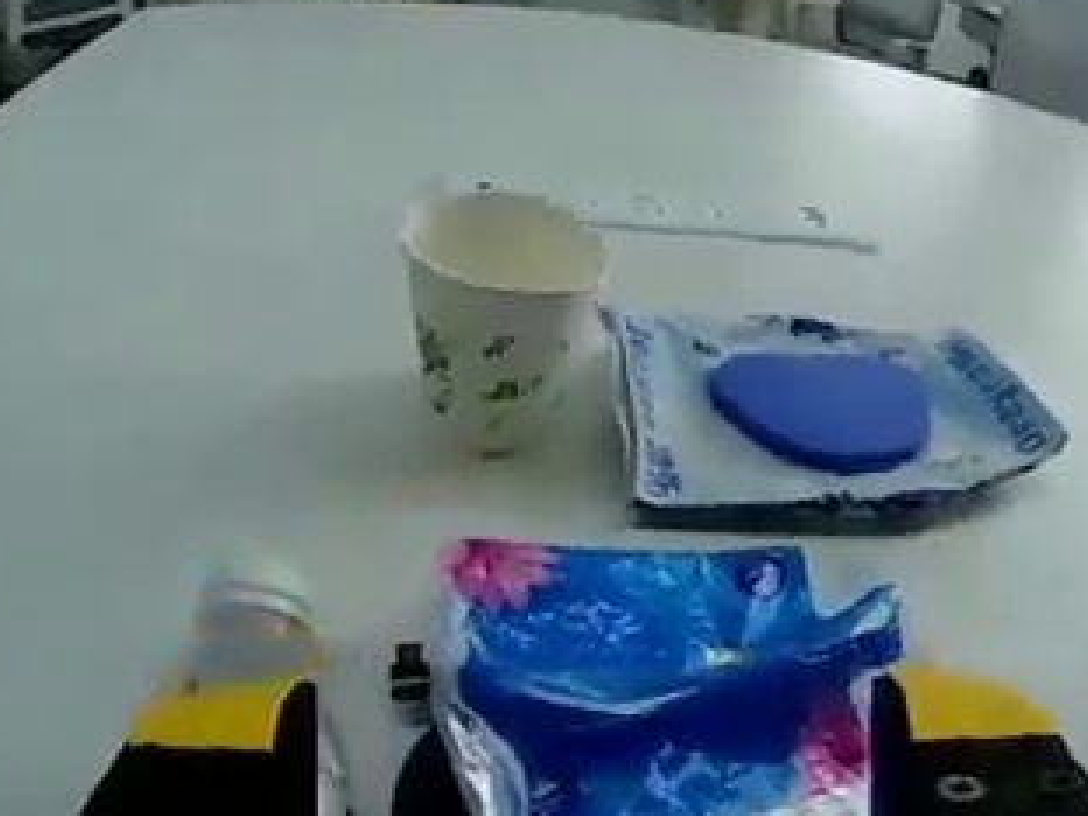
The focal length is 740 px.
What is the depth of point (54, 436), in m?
0.244
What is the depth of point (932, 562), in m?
0.267
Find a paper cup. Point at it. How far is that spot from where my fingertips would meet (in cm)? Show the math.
Where the fingertips would meet: pixel (580, 646), depth: about 12.4 cm
Paper cup: pixel (526, 295), depth: about 22.9 cm
Forward = object depth - fingertip depth = 22.9 - 12.4 = 10.5 cm
Right of the fingertips: about -1.9 cm
Down from the fingertips: about -7.1 cm
Distance = sqrt(forward^2 + right^2 + down^2) = sqrt(10.5^2 + (-1.9)^2 + (-7.1)^2) = 12.8 cm
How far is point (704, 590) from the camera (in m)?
0.221
